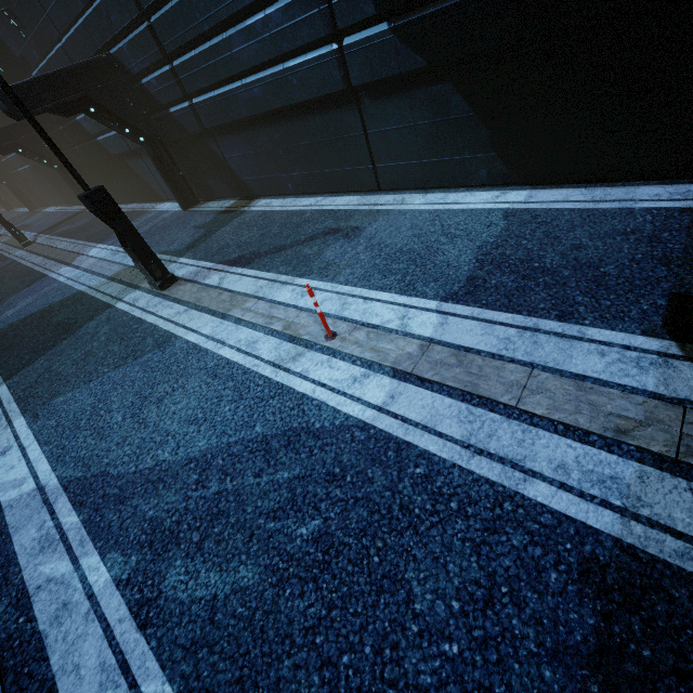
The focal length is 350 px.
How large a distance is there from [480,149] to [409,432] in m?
6.05

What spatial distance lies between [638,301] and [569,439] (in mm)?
2104

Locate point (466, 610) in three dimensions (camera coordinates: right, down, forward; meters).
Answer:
(0.90, 1.98, 2.60)

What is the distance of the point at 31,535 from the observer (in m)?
4.42

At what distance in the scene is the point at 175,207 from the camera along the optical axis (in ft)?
49.0

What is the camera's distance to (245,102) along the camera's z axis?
9.23 m

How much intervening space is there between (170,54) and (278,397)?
1084 centimetres

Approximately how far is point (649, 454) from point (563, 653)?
5.69 ft

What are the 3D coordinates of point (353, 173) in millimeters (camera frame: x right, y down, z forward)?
(184, -4505, 9039)

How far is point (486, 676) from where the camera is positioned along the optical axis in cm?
232

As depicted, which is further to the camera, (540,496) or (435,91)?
(435,91)

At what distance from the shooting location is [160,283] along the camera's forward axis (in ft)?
28.0

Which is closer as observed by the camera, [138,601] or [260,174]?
[138,601]

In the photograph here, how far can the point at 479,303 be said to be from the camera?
4887 mm

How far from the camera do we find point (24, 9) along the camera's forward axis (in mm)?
12477

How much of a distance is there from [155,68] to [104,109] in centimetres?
228

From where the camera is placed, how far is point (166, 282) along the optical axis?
28.3ft

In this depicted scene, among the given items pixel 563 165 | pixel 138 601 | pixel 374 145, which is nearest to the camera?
pixel 138 601

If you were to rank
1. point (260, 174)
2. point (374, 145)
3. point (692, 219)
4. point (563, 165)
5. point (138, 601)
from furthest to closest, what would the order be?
point (260, 174), point (374, 145), point (563, 165), point (692, 219), point (138, 601)

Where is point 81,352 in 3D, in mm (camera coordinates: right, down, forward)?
(-5910, 133, 7734)

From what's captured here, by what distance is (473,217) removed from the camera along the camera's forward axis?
6617mm

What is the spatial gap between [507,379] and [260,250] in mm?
6816

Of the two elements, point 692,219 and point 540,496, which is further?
point 692,219
